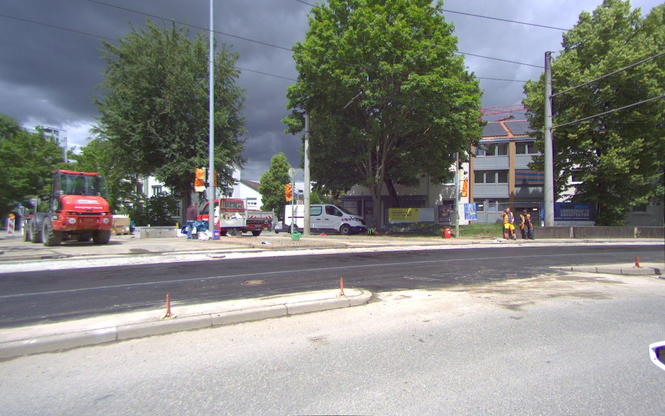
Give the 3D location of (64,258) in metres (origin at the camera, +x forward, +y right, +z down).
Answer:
(8.93, -7.07, 1.19)

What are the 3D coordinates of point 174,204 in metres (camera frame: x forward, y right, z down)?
(38.50, -18.13, -0.72)

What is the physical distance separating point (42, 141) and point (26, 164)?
4.81 meters

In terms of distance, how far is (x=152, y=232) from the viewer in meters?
16.8

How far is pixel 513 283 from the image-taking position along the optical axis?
697 cm

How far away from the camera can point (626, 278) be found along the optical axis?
24.8ft

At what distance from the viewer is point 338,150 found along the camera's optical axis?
63.7 ft

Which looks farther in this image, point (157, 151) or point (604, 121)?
point (157, 151)

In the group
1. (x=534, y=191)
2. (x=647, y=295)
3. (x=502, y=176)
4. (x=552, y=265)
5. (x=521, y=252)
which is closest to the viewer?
(x=647, y=295)

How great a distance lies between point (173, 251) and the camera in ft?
35.4

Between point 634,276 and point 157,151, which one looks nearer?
point 634,276

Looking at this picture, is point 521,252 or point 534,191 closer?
point 521,252

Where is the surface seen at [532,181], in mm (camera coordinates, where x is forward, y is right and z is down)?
(31934, 18465, -2618)

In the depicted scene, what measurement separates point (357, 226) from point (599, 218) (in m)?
16.5

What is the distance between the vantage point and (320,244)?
42.3 ft

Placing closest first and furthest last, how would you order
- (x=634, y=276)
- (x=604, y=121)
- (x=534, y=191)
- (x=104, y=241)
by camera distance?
(x=634, y=276) → (x=104, y=241) → (x=604, y=121) → (x=534, y=191)

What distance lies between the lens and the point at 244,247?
12.2m

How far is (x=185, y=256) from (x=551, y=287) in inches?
362

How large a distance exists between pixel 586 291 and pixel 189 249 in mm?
10832

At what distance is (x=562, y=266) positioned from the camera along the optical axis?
8.76 meters

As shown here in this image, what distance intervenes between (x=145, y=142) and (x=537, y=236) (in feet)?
106

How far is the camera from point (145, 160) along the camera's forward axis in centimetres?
3245

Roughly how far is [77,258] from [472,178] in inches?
1257
